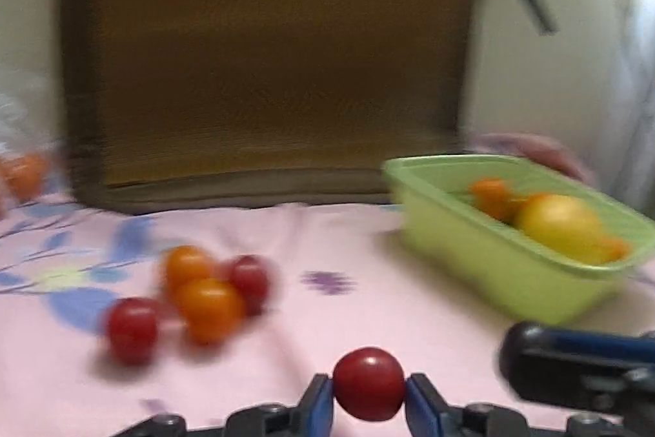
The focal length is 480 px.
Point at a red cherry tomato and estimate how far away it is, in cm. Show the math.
Location: (368, 384)
Opposite edges: (364, 347), (374, 422)
Span in pixels = √((374 − 364)² + (422 − 347)²) = 76 px
Physical span ≈ 2.4 cm
Depth = focal length × physical span / span in pixels = 480 × 2.4 / 76 = 15.2 cm
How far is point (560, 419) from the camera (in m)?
0.213
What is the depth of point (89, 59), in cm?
31.0
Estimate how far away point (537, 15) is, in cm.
47.9
